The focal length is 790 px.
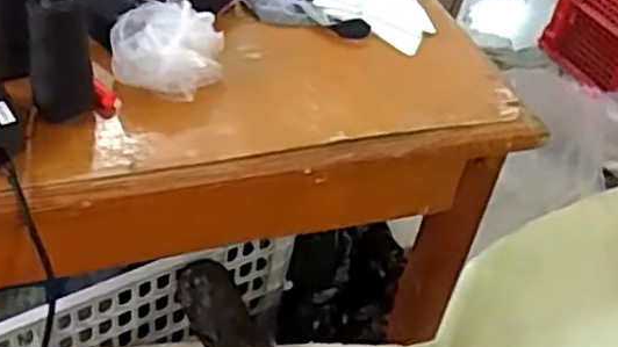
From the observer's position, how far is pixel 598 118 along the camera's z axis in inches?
54.96

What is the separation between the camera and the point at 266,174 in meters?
0.638

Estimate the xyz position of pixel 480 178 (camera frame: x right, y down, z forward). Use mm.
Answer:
(163, 4, 768)

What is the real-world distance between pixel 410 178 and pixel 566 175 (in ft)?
2.472

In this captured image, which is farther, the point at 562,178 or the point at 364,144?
the point at 562,178

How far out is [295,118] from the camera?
66.1cm

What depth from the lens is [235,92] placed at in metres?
0.680

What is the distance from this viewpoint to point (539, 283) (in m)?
1.219

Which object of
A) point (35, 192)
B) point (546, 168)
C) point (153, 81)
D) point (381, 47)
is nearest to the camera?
point (35, 192)

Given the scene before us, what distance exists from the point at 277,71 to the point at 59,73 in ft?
0.641

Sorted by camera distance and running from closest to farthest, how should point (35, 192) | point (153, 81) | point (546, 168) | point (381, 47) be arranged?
1. point (35, 192)
2. point (153, 81)
3. point (381, 47)
4. point (546, 168)

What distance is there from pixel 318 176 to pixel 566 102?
3.004 ft

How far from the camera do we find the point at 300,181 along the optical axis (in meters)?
0.654

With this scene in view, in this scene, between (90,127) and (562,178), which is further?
(562,178)

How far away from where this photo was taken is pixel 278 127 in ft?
2.147

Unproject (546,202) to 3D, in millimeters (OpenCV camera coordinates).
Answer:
(408, 50, 1392)

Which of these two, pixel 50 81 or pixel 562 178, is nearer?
pixel 50 81

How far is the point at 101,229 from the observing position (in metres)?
0.622

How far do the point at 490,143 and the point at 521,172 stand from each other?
2.279 feet

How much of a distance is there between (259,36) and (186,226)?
211 mm

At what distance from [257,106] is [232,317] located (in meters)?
0.345

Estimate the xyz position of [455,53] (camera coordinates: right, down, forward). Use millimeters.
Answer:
(141, -116, 771)

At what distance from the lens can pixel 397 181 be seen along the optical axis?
0.704 m
